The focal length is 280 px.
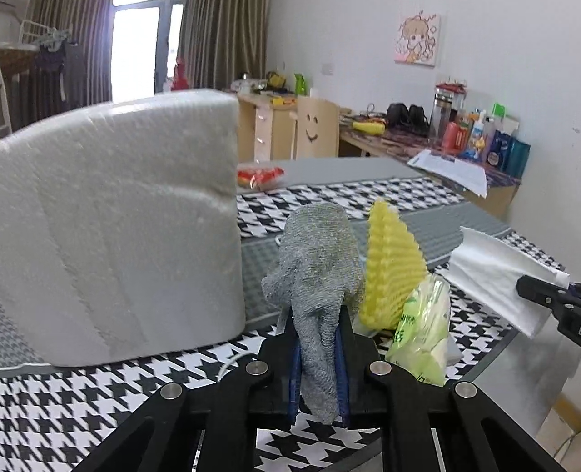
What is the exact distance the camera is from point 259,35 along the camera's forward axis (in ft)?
9.472

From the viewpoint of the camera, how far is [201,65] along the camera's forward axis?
2.839m

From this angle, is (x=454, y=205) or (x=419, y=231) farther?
(x=454, y=205)

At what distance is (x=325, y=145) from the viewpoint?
1002 mm

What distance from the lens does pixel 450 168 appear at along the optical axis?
26.90 inches

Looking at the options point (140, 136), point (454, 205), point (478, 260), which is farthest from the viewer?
point (454, 205)

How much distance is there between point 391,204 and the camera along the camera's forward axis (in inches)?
16.80

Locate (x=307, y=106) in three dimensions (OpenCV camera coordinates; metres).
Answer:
(0.061, -0.536, 1.072)

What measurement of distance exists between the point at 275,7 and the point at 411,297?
3717 mm

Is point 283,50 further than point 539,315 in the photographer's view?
Yes

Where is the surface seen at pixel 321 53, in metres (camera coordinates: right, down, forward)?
(0.218, -1.500, 1.941)

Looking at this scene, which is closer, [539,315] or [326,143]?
[539,315]

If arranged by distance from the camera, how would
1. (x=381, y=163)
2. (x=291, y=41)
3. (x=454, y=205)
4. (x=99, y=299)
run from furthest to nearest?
1. (x=291, y=41)
2. (x=381, y=163)
3. (x=454, y=205)
4. (x=99, y=299)

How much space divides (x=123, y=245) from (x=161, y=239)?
0.021m

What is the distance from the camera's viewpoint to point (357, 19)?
1.451m

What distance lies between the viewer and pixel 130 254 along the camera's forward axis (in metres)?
0.129

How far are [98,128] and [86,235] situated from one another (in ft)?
0.173

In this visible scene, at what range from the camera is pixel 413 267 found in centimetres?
19.0

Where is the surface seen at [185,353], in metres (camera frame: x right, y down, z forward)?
(-0.079, 0.085, 0.183)

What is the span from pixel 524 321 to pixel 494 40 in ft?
4.044

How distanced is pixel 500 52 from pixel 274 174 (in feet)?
3.699

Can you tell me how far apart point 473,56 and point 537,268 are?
1218mm

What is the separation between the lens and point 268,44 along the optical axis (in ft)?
9.636
